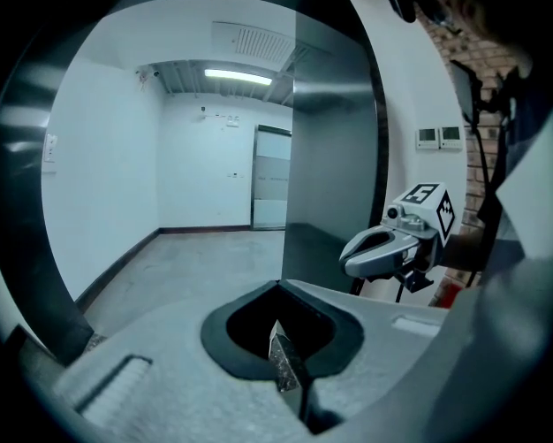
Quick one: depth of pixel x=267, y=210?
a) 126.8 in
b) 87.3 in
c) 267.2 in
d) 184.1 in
a) 126.8 in
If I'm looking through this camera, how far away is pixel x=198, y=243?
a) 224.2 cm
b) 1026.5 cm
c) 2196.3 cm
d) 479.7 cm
a) 224.2 cm
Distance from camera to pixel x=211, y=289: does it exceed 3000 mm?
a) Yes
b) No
b) No
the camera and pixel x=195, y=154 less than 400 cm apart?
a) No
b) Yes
b) Yes
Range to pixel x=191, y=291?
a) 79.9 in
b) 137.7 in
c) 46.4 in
c) 46.4 in
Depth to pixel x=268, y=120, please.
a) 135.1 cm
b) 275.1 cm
b) 275.1 cm
